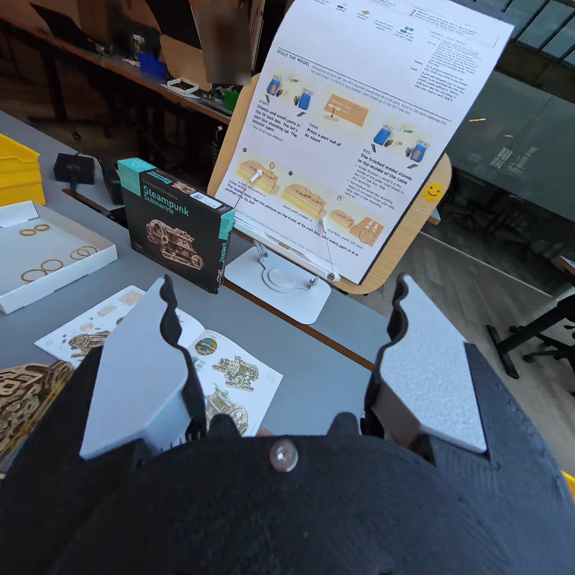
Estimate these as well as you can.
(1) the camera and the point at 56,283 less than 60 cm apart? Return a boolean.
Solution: True
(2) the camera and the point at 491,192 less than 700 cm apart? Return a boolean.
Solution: True
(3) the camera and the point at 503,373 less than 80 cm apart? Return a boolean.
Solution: False
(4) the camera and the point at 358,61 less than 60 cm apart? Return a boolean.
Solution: True
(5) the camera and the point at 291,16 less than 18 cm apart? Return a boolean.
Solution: False
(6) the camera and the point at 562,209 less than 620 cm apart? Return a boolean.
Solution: True
